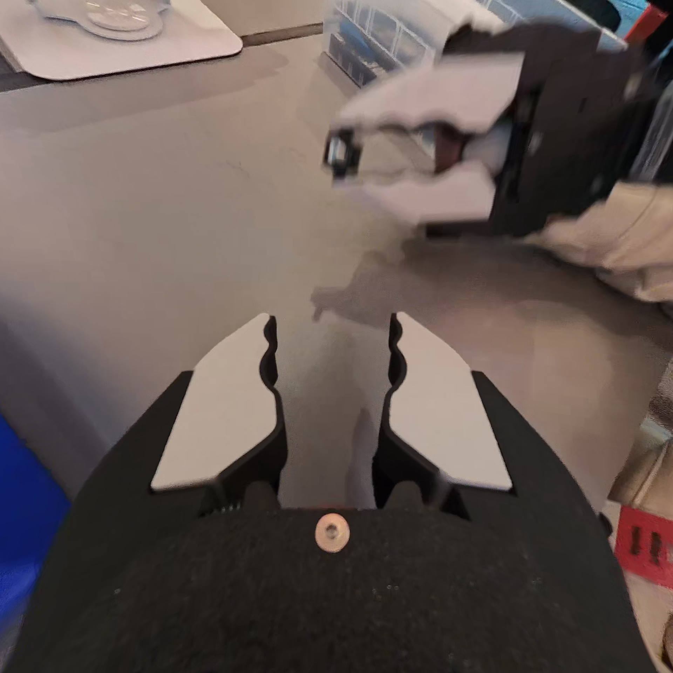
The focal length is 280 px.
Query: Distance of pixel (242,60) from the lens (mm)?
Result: 338 millimeters
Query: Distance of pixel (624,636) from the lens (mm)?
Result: 41 millimeters
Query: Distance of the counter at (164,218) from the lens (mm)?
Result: 230 millimeters
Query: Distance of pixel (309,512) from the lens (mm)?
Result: 52 millimeters
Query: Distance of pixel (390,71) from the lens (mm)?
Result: 316 millimeters
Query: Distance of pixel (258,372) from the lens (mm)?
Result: 90 millimeters
